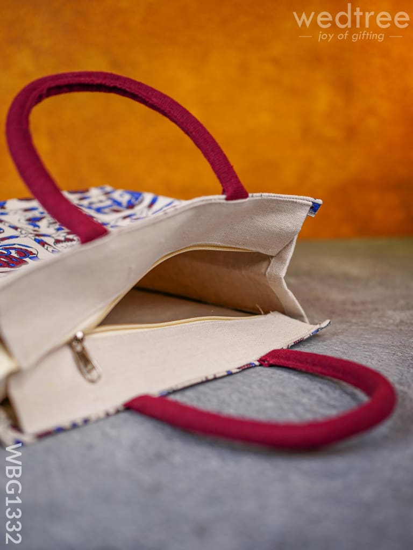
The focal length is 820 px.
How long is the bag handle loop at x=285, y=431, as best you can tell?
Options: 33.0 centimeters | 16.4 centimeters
16.4 centimeters
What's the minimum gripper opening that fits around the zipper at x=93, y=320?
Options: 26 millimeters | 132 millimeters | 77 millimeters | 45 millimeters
26 millimeters
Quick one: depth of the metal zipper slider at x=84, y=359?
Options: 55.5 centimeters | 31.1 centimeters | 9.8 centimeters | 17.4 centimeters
55.5 centimeters
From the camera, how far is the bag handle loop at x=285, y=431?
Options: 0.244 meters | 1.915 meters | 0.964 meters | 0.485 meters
0.485 meters
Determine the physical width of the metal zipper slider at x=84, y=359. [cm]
1.0 centimeters
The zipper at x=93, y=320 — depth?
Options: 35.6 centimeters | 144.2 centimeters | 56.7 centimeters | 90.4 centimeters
56.7 centimeters
